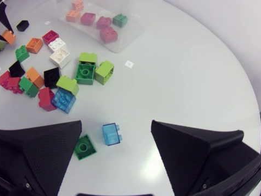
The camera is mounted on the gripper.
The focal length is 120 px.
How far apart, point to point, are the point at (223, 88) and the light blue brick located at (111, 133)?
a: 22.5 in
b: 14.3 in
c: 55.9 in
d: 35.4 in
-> b
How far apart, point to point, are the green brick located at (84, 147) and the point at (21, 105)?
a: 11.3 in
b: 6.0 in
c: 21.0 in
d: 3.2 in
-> b
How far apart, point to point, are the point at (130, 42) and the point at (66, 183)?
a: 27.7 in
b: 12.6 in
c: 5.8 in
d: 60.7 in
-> b
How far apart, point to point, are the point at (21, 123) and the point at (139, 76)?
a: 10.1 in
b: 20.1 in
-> a
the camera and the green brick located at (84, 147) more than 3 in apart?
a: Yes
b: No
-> a
